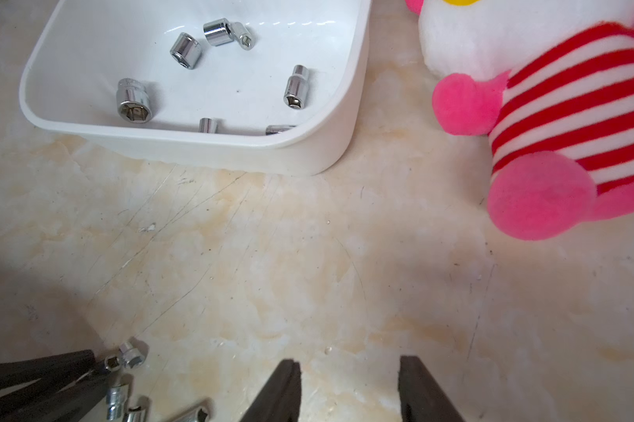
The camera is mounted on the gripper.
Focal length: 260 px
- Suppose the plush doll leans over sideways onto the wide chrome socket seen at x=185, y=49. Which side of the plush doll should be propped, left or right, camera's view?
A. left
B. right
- A
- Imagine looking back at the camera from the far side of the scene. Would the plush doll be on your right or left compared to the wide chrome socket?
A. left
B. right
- A
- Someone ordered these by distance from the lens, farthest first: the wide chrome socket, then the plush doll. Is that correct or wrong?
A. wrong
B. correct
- B
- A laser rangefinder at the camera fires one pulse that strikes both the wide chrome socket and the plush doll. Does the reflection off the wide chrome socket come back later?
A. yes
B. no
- A
